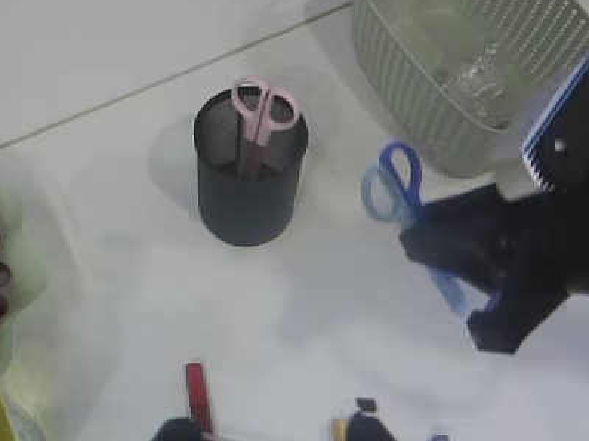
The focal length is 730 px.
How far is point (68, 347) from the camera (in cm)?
55.8
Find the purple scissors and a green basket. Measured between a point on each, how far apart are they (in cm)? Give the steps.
Purple scissors: pixel (261, 126), depth: about 54.9 cm
Green basket: pixel (463, 27), depth: about 70.2 cm
Difference across the image: about 23.1 cm
Depth difference = 70.2 - 54.9 = 15.3 cm
Distance = sqrt(difference across the image^2 + depth difference^2) = sqrt(23.1^2 + 15.3^2) = 27.7 cm
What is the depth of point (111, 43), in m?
0.68
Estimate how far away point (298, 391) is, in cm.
55.3
